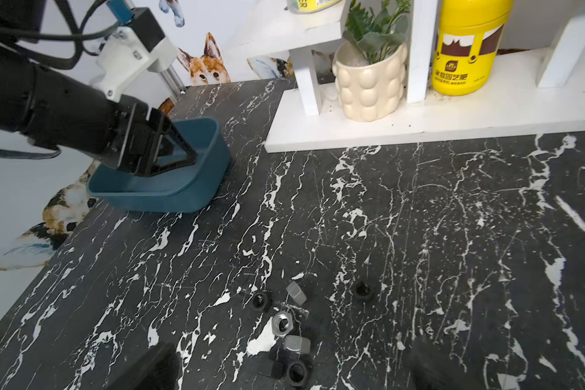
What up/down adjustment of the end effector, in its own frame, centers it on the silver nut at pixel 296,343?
Down: 12.4 centimeters
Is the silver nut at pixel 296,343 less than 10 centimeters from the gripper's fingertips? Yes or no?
No
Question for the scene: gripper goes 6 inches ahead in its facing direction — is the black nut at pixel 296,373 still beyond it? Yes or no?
No
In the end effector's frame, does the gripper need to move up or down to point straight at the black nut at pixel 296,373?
Down
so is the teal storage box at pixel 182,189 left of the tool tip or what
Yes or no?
Yes
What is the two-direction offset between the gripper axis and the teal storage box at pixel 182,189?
Left: 16.7 centimeters / down: 4.8 centimeters
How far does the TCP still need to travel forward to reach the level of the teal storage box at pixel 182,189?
27.7 centimeters
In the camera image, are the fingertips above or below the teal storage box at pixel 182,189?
Below
